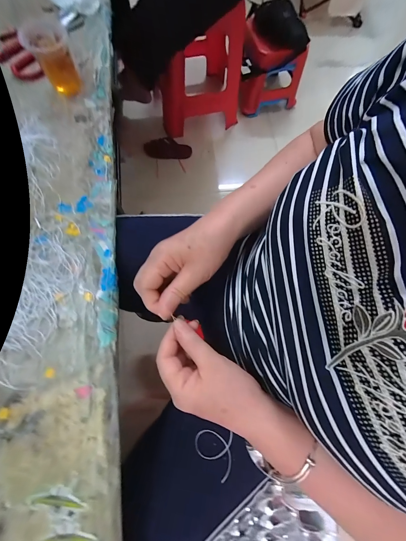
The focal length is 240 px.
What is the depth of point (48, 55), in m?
0.352
